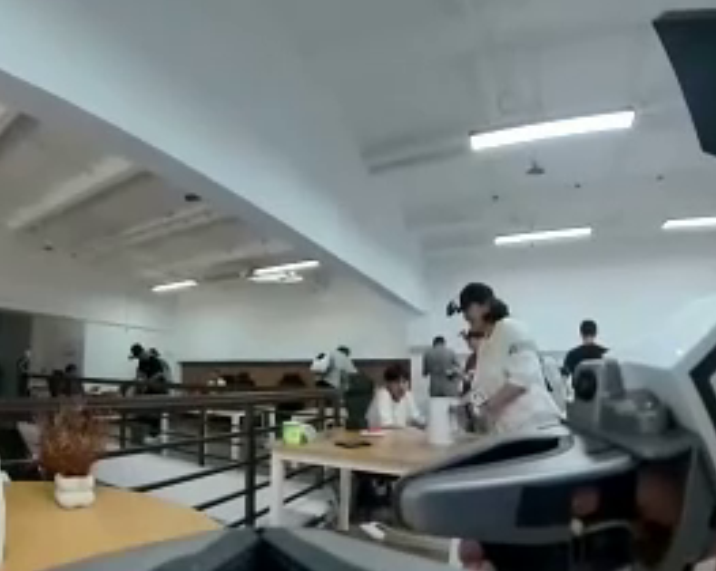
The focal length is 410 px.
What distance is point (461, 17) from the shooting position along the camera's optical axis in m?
2.811

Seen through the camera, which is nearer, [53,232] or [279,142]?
[279,142]

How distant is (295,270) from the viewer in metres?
6.029

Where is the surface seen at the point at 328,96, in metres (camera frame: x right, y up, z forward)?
(-0.214, 1.687, 3.560)

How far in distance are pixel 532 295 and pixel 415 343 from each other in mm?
1767

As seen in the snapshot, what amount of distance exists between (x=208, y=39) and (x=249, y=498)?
8.829ft

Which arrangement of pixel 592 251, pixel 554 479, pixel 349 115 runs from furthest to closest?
pixel 592 251 > pixel 349 115 > pixel 554 479

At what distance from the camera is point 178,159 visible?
176.2cm

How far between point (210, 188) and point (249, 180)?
283mm

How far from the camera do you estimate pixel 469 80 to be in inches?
135.10

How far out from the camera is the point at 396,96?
361.5 cm

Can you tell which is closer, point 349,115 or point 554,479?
point 554,479

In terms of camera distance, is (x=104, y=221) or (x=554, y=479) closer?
(x=554, y=479)

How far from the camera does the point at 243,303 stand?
6.092 metres

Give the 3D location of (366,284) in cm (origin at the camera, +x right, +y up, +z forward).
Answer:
(8.7, 1.5, 427.0)

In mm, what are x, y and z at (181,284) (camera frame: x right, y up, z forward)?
(-2658, 57, 5830)

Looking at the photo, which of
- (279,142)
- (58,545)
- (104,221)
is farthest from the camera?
(104,221)

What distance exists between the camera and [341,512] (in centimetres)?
248.8

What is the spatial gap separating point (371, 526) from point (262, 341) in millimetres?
3801

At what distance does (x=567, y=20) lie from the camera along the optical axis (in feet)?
9.129

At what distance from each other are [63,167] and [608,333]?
7.088 metres

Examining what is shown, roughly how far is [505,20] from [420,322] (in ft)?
13.528

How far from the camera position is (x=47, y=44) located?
1.154 meters
